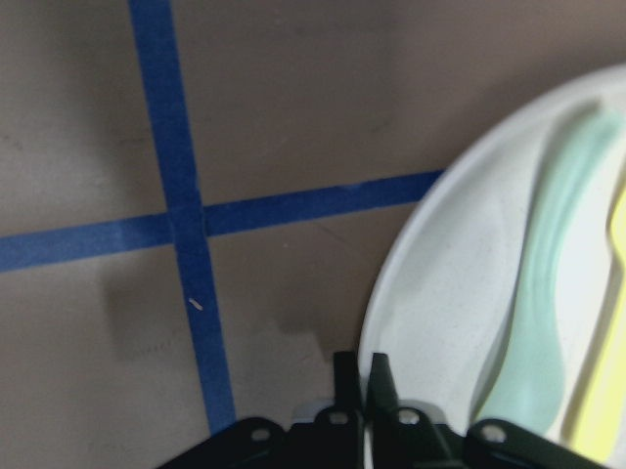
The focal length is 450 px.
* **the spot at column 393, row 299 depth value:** 183 mm
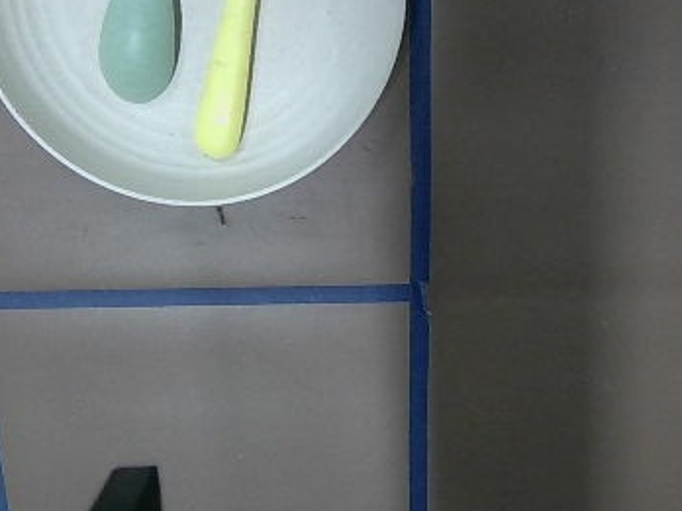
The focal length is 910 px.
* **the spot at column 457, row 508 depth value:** 526 mm
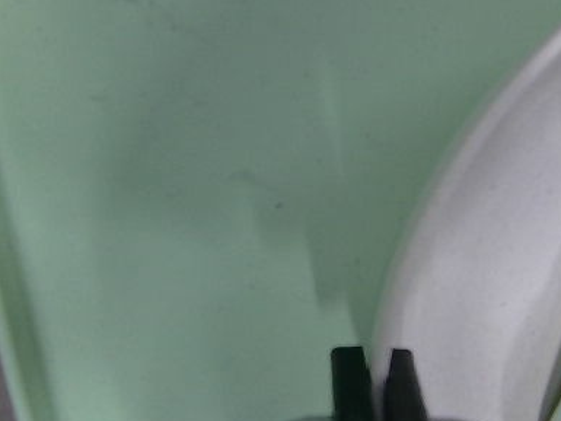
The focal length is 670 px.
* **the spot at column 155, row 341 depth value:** 166 mm
